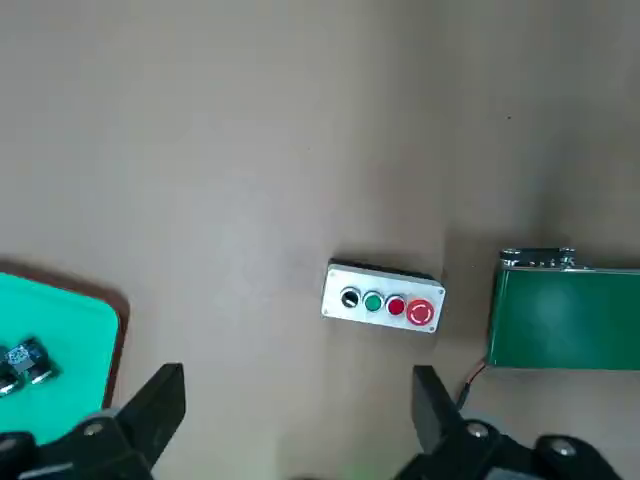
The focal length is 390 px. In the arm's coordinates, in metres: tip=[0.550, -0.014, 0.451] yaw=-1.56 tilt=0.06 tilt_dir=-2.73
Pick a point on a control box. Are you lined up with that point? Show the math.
Control box: at (383, 300)
Where the gripper would land: (314, 226)
Offset right in the picture ≈ 0.098 m
Offset up in the picture ≈ -0.099 m
Picture right, in the arm's axes = (cos(yaw), sin(yaw)) = (cos(-1.56), sin(-1.56)) = (0.011, -1.000)
Picture up, in the arm's axes = (-sin(yaw), cos(yaw)) = (1.000, 0.011)
Move = offset right × picture right + offset up × picture up = 0.098 × (0.011, -1.000) + (-0.099) × (1.000, 0.011) = (-0.098, -0.099) m
Target = tip + move = (0.550, -0.014) + (-0.098, -0.099) = (0.452, -0.113) m
Length of the move = √((-0.098)² + (-0.099)²) = 0.139 m
Lined up (within 0.02 m)? 0.139 ≥ 0.02, so no
